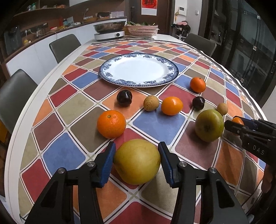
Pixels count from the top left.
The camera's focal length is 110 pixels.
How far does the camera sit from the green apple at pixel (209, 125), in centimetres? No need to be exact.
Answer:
12 centimetres
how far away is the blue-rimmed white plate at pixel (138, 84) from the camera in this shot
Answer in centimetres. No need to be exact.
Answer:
21 centimetres
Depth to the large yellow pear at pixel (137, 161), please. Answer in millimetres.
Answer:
87 millimetres
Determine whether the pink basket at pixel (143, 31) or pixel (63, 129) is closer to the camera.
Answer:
pixel (63, 129)
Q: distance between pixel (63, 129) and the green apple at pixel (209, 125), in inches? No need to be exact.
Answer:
9 inches
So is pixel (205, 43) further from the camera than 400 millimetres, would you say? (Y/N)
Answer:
Y
